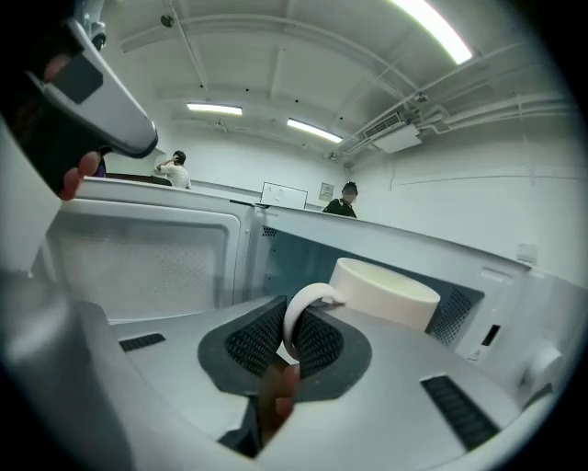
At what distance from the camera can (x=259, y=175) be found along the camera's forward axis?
379.8 centimetres

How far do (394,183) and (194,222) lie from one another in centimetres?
351.4

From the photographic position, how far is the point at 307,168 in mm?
4032

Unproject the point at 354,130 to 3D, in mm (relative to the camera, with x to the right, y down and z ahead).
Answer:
(1531, -2454, 2777)

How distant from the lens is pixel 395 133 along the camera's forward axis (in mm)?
1845

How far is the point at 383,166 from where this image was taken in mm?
2878

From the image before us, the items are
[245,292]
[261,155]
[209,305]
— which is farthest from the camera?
[261,155]

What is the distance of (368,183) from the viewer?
3.344m

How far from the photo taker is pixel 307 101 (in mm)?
2307

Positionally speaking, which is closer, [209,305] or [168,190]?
[168,190]

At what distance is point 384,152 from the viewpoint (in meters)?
2.856

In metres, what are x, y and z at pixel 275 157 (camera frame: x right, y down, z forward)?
(-0.467, -2.152, 3.791)

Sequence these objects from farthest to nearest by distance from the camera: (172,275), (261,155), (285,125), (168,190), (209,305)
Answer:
(261,155)
(285,125)
(209,305)
(172,275)
(168,190)

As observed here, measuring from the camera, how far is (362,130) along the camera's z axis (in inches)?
90.57

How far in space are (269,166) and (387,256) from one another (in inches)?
165.99

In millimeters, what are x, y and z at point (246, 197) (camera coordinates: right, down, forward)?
(-1287, -983, 3872)

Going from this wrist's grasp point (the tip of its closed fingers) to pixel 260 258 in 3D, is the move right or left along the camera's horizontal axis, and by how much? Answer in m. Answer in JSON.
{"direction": "left", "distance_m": 0.048}

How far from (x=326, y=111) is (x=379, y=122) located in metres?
1.245

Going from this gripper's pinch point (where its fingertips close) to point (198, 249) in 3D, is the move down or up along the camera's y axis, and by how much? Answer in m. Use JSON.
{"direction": "up", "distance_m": 0.027}

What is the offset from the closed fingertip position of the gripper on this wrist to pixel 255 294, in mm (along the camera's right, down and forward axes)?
(-62, 72, 149)

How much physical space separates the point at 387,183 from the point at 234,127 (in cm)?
409.6

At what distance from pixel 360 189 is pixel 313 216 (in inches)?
164.93

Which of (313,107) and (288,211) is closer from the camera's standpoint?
(288,211)

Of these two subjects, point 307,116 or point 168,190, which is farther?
point 307,116

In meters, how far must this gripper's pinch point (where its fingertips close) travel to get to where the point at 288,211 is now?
0.108

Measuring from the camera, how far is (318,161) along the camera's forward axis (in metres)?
4.061

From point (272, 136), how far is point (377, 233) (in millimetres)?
4404
